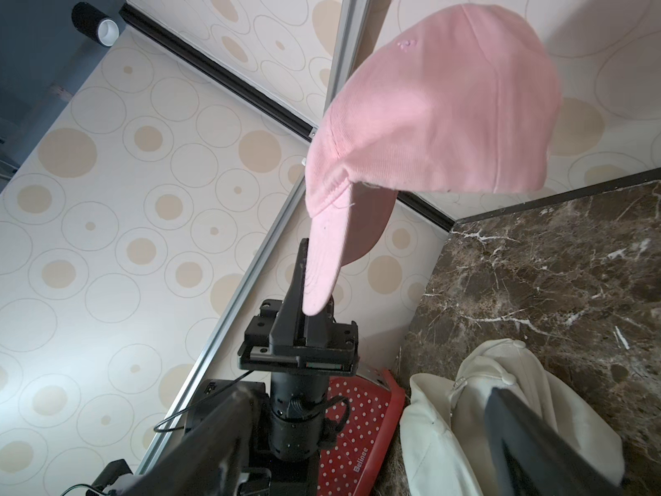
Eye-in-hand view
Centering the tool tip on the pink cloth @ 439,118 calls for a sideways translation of 3.3 centimeters to the right.
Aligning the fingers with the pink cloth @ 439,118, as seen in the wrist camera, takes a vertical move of 7.9 centimeters up.
